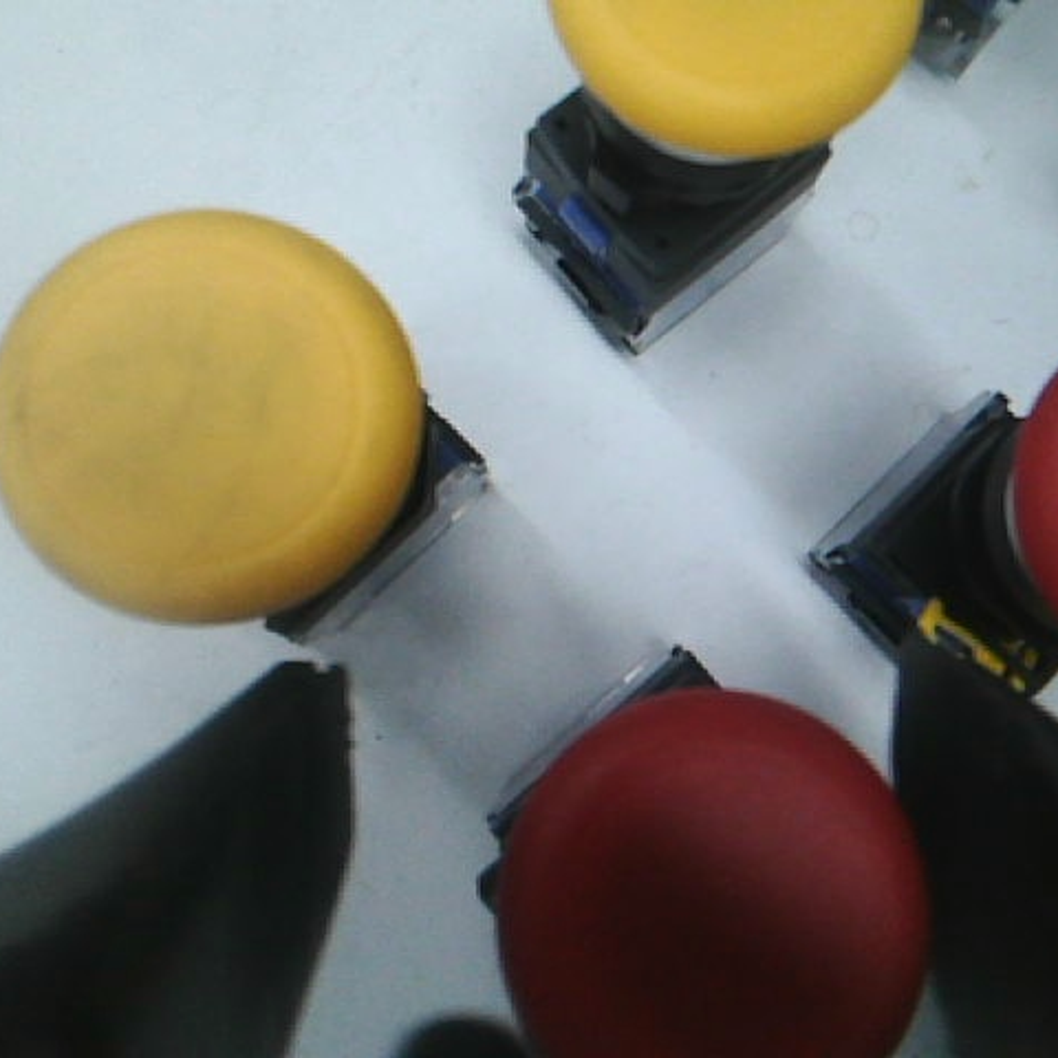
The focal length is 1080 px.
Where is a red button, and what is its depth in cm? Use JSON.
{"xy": [713, 878], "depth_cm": 9.3}
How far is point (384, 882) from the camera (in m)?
0.162
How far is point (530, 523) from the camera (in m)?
0.171
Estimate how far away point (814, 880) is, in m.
0.094
